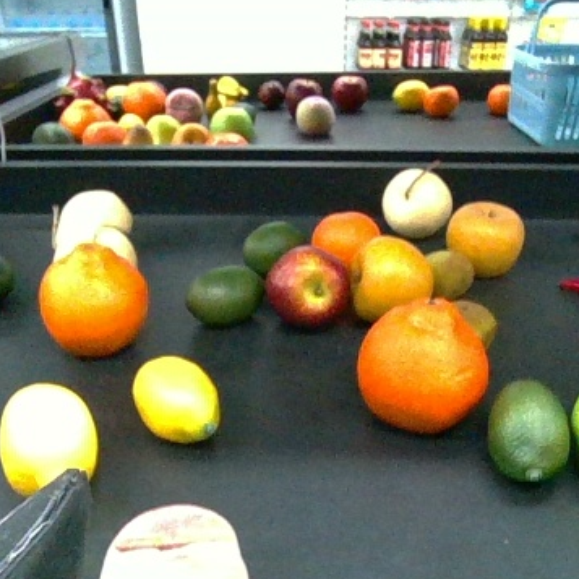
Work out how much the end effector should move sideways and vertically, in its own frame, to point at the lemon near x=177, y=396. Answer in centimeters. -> left: 9.7 cm and down: 20.6 cm
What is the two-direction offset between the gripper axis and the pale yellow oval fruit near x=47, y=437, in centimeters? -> left: 17.7 cm and down: 20.2 cm
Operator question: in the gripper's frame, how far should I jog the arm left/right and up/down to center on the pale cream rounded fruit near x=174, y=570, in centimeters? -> left: 7.0 cm and down: 19.6 cm
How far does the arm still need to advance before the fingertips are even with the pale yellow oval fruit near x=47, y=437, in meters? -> approximately 0.275 m
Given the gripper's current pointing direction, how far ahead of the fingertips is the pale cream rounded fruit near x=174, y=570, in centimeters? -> approximately 15.6 cm
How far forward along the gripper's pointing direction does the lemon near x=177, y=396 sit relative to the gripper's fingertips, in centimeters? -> approximately 33.1 cm
